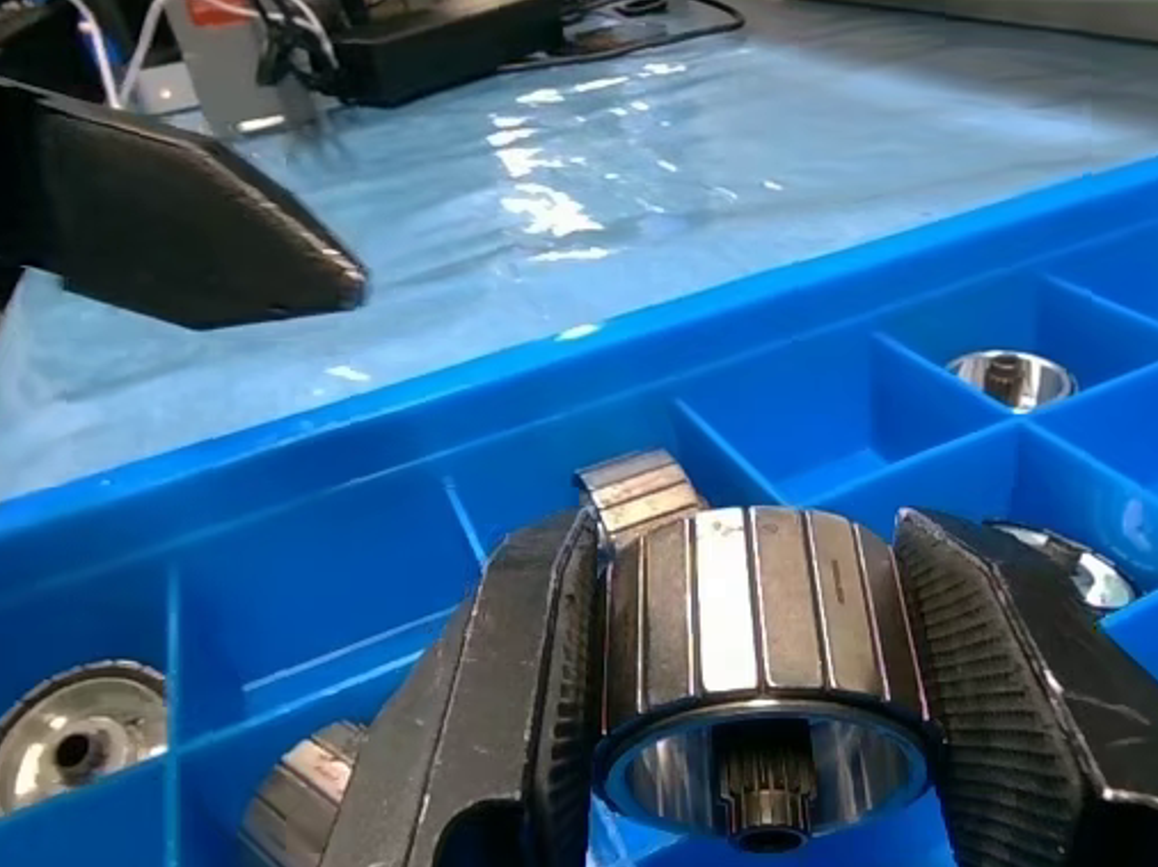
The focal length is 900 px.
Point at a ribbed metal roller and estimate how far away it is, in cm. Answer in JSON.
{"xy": [760, 703], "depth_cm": 7.3}
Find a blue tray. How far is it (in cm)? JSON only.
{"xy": [278, 563], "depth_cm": 17.4}
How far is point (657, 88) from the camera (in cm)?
65.6
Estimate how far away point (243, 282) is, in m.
0.125
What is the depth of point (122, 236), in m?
0.126
